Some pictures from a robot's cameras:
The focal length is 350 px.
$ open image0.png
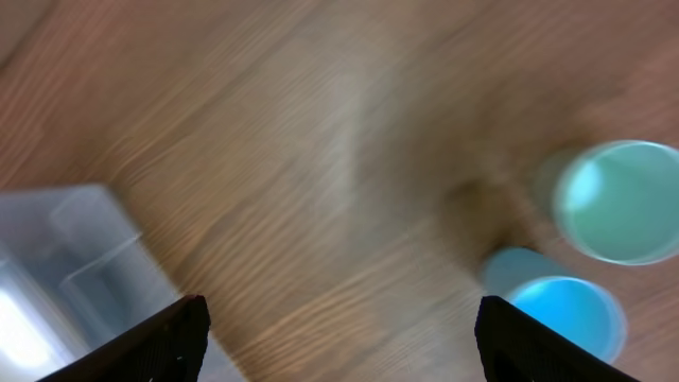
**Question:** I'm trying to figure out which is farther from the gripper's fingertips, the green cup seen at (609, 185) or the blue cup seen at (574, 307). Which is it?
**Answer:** green cup

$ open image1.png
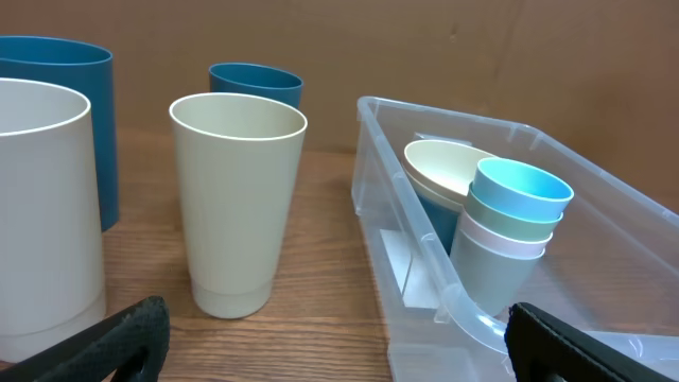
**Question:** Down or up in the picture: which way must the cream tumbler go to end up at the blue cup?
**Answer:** up

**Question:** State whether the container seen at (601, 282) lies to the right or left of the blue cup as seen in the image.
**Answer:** right

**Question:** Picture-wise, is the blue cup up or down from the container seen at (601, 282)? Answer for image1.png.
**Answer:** up

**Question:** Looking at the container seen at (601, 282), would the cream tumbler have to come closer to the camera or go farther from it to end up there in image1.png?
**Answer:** farther

